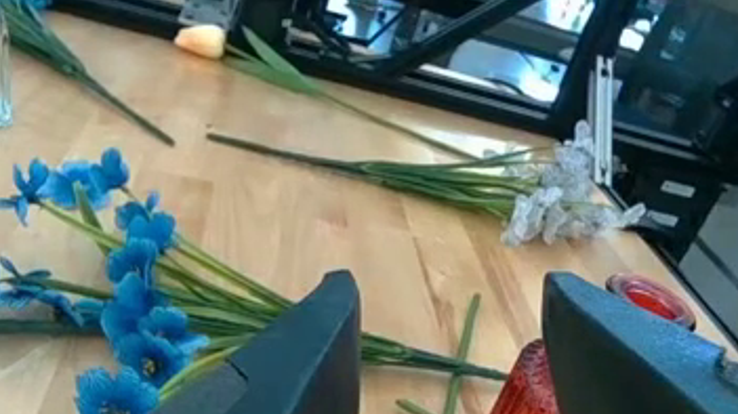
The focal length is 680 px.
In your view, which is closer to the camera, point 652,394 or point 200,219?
point 652,394

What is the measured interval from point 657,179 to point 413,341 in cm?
55.9

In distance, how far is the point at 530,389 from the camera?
0.791 feet

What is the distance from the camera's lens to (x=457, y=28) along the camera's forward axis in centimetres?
74.8

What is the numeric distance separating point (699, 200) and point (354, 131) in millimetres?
477

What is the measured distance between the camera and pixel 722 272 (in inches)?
118.26

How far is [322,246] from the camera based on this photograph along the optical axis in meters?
0.45

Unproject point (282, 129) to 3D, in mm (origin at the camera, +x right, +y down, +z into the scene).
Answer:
(-75, -68, 597)

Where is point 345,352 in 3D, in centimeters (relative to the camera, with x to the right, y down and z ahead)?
(-0.3, 1.9, 8.9)

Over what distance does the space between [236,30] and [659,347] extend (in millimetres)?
693

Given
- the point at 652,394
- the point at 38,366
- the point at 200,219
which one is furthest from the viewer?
the point at 200,219

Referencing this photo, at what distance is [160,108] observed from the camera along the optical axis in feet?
1.83

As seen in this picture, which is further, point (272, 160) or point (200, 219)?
point (272, 160)

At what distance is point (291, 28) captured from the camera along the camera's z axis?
0.76 m

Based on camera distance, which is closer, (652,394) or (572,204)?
(652,394)

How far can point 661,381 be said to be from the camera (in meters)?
0.07

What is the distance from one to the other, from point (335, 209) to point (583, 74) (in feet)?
1.38

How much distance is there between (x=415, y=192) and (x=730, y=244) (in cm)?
332.1

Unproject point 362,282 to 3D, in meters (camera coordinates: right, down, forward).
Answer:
(-0.004, 0.047, 0.428)

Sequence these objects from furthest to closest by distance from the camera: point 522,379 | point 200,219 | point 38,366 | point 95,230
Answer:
1. point 200,219
2. point 95,230
3. point 38,366
4. point 522,379

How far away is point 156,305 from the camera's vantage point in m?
0.32

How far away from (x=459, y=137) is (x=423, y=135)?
0.05 m

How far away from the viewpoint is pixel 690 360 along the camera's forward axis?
2.89 inches
